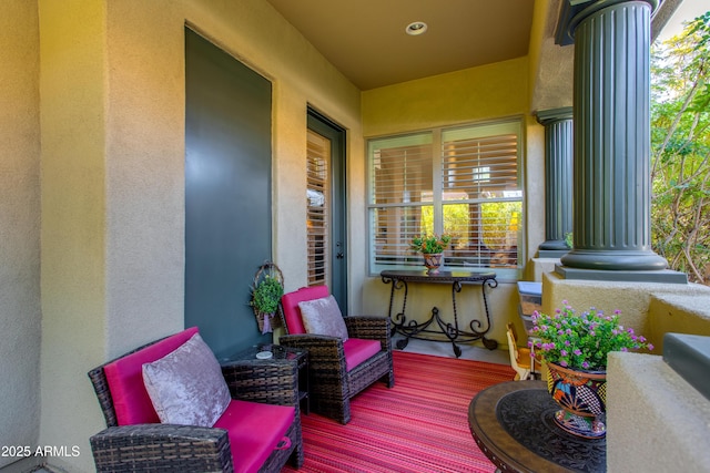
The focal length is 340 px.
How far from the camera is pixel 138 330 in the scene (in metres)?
1.79

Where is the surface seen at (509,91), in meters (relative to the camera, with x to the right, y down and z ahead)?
(1.76, -1.66, 3.87)

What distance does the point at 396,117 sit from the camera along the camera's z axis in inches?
176

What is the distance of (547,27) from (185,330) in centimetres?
284

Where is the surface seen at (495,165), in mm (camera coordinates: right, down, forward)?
(1658, -839, 4016)

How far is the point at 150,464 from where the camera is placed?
51.2 inches

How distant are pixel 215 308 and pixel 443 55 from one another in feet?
11.3

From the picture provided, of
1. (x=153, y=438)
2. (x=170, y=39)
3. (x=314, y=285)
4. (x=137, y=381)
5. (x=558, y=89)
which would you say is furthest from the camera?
(x=314, y=285)

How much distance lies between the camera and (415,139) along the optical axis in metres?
4.46

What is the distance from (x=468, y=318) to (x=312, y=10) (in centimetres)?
358

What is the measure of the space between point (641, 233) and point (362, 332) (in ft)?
7.07

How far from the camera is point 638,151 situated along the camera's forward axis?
152 cm

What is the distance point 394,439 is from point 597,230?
67.2 inches

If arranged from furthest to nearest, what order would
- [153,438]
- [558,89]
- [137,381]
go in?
1. [558,89]
2. [137,381]
3. [153,438]

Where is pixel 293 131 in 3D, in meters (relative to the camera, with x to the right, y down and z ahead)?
(-0.57, -0.98, 3.15)

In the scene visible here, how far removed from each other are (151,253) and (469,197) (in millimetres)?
3441

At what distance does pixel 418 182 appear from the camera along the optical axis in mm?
4426

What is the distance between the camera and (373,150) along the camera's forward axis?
4.71 m

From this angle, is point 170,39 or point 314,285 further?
point 314,285

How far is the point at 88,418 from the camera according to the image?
1.73 m

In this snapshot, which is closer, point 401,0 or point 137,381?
point 137,381

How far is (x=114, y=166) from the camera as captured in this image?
1.71 m
